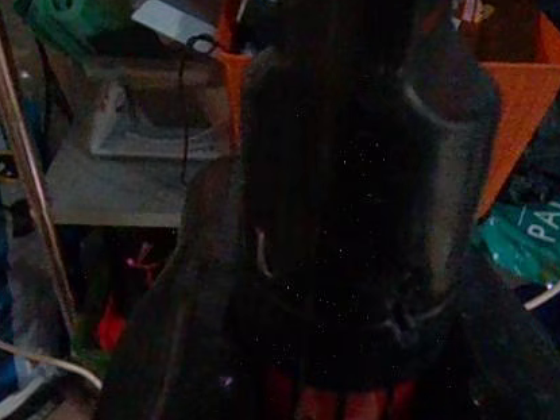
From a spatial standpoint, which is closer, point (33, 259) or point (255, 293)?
point (255, 293)

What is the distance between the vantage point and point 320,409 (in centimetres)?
6.2

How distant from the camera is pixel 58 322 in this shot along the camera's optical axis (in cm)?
78.4

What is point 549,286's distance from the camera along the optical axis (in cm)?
53.8

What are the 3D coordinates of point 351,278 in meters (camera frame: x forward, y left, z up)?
(0.054, -0.007, -0.007)

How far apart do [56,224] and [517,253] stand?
1.579 feet

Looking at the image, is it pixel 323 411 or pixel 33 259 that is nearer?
pixel 323 411

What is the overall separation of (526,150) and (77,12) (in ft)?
1.384

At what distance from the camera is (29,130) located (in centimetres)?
50.6

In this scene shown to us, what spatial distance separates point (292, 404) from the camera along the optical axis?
6.3 centimetres

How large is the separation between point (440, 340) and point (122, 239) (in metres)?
0.692

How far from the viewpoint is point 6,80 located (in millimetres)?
455

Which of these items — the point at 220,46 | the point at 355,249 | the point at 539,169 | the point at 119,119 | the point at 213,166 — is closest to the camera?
the point at 355,249

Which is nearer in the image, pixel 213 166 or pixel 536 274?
pixel 213 166

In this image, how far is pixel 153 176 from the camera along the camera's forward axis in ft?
2.010

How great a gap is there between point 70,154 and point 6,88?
0.174 meters

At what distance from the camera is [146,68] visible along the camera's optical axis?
1.767 feet

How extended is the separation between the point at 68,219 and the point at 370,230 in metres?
0.582

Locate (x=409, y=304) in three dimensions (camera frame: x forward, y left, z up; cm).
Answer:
(5.6, -1.3, -1.0)

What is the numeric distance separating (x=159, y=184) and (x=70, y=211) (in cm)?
9.8

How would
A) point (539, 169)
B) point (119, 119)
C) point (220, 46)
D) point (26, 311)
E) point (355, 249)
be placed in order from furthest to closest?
1. point (26, 311)
2. point (119, 119)
3. point (539, 169)
4. point (220, 46)
5. point (355, 249)

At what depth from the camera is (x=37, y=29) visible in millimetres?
468

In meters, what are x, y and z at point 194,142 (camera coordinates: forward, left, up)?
(0.629, 0.098, 0.078)
